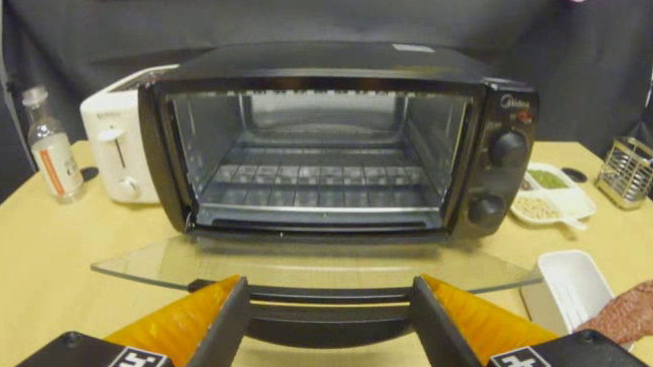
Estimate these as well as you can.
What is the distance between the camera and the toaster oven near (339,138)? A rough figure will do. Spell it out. forty-six centimetres
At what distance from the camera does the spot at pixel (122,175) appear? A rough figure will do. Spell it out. thirty-five centimetres
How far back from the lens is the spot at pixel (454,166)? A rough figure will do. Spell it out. twenty-seven centimetres
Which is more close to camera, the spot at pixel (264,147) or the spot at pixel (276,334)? the spot at pixel (276,334)
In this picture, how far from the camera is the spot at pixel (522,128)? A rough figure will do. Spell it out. twenty-three centimetres
